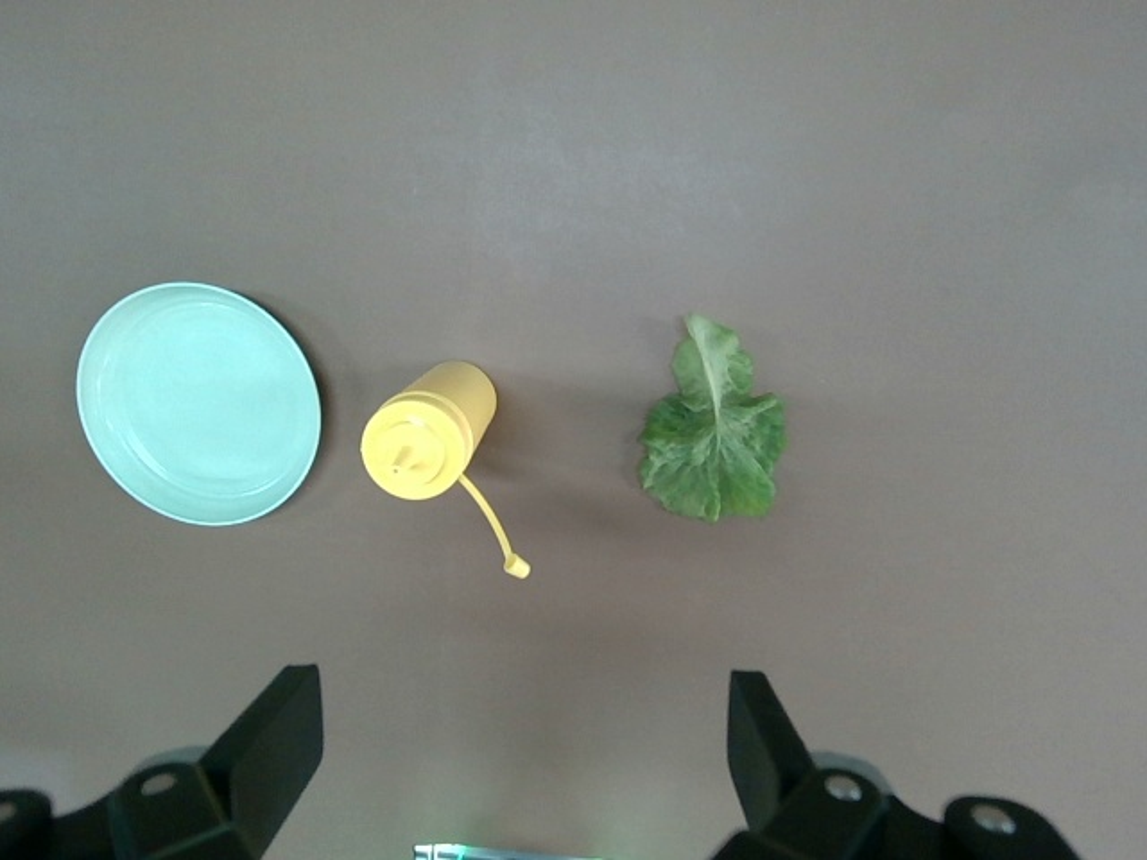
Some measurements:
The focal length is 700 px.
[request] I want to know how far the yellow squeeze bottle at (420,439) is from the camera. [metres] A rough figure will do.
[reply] Close to 0.40 metres.
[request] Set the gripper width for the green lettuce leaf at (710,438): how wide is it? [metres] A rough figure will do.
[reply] I'd estimate 0.11 metres.
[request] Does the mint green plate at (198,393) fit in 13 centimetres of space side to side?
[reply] no
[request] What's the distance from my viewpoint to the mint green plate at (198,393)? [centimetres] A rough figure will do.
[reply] Estimated at 57 centimetres.
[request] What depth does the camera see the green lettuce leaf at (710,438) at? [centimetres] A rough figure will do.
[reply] Depth: 55 centimetres.
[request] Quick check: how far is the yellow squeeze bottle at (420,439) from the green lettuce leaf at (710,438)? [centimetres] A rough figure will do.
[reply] I'd say 25 centimetres.
